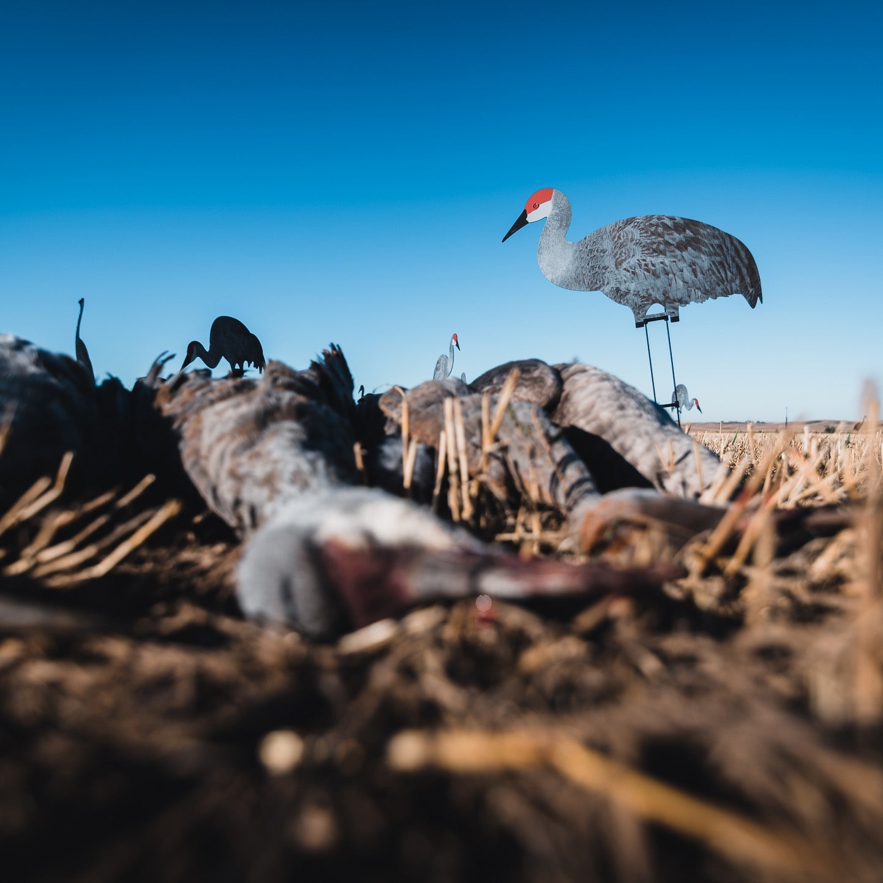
Question: depth from camera for the standing crane decoy at pixel 642,258
In feet, please.
Answer: 6.8 feet, roughly.

